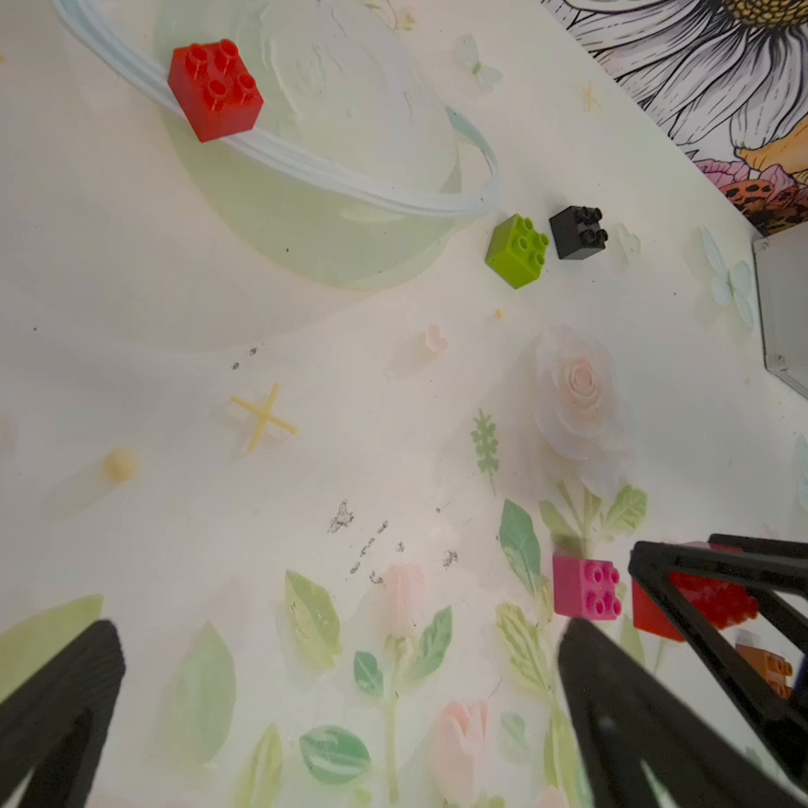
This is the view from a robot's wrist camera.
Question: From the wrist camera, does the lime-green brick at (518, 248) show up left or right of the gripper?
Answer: right

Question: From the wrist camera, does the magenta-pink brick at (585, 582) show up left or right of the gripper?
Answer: right

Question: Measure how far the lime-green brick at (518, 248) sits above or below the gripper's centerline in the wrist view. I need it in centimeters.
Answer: 3.3 cm up

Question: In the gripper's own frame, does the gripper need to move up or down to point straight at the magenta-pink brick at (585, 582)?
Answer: down

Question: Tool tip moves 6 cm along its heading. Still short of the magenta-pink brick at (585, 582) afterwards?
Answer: yes

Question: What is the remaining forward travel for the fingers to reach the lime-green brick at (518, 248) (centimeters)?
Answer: 23.9 cm

